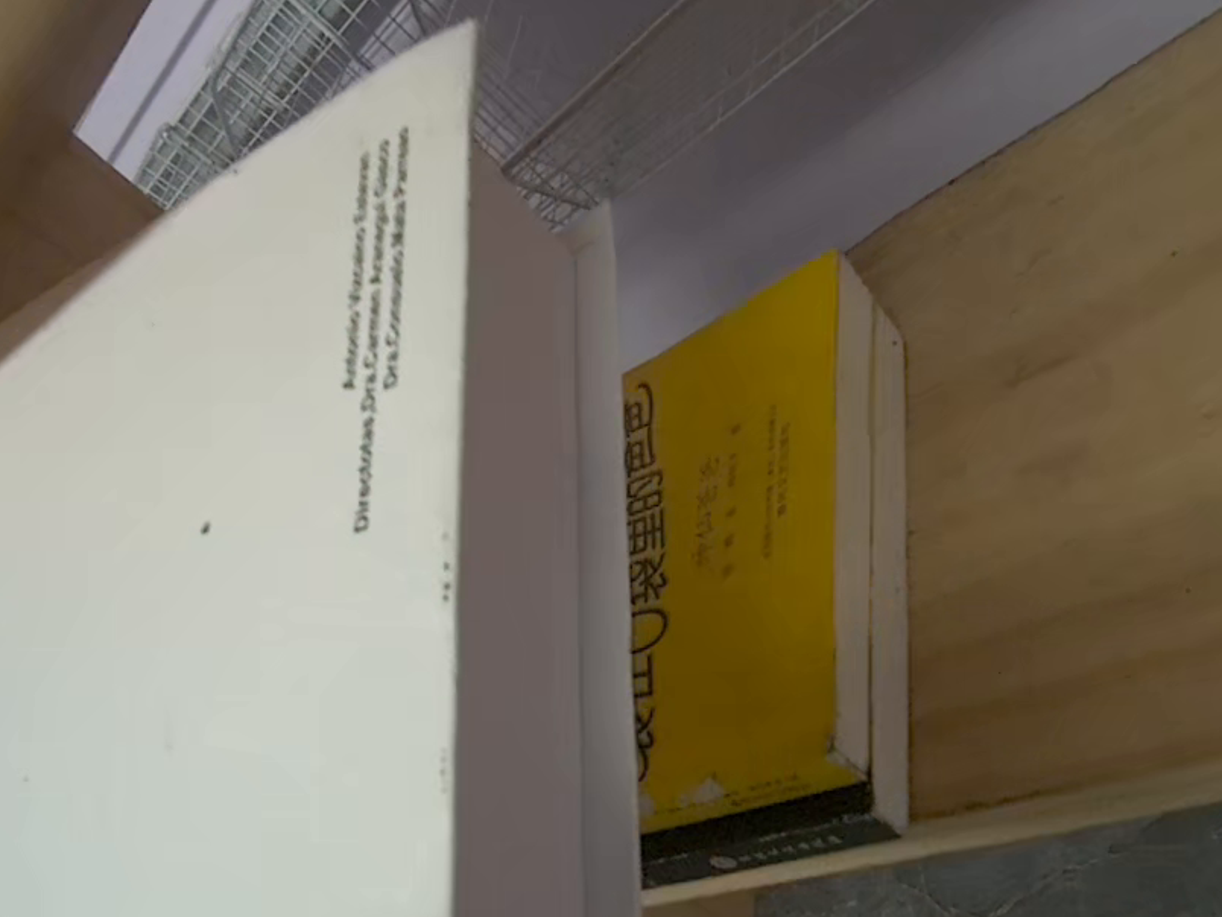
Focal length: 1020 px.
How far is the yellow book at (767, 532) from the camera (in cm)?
26.7
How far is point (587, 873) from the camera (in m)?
0.136
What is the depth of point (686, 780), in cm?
22.5
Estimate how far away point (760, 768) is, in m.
0.210
